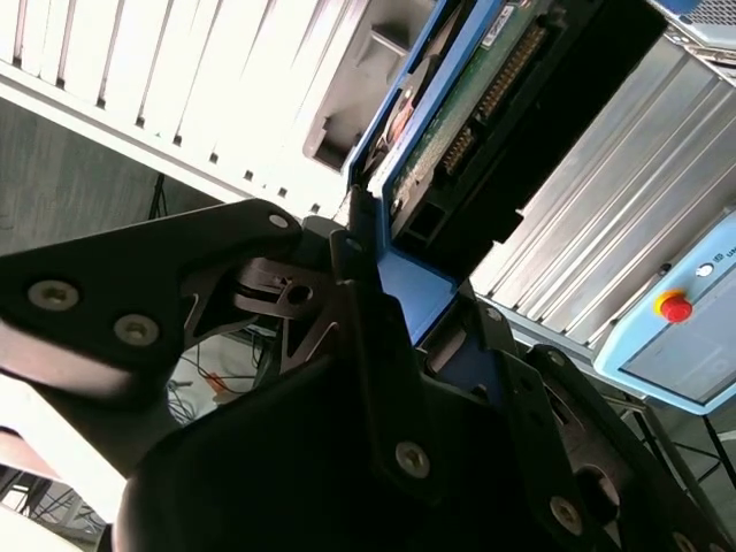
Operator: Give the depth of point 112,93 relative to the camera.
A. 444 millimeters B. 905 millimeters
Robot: A
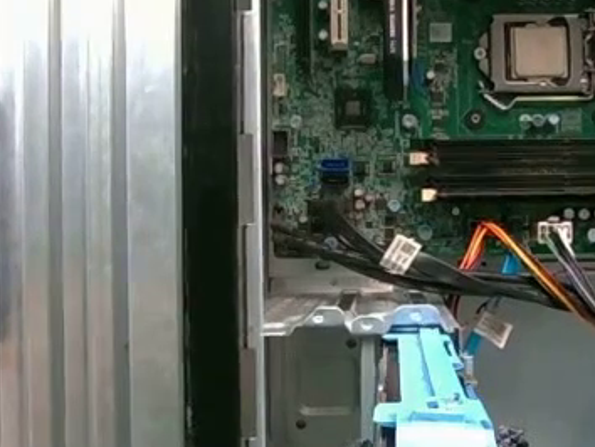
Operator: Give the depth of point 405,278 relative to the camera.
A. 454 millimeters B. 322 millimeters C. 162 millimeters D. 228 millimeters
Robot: B
